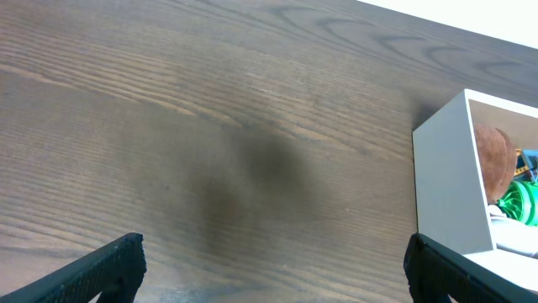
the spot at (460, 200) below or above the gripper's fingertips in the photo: above
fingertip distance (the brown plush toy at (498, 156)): 0.33 m
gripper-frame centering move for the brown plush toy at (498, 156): right: 0.25 m / down: 0.06 m
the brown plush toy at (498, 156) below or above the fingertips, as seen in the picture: above
